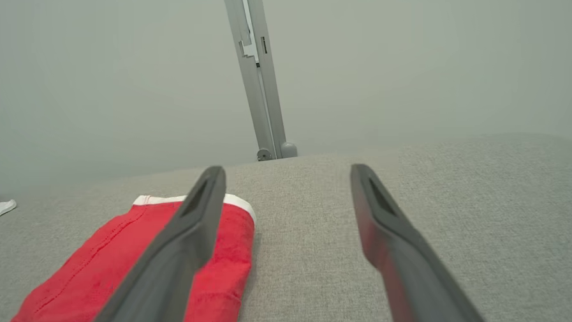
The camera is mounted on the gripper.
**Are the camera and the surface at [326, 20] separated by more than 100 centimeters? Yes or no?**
no

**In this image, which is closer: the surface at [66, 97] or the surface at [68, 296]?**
the surface at [68, 296]

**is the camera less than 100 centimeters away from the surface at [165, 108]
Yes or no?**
yes

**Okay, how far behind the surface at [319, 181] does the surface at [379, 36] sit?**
28.3 centimeters

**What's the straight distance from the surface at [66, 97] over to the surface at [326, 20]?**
65.5 centimeters

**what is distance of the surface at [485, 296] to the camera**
22.5 centimeters

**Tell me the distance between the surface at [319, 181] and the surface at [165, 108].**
52.5 centimeters

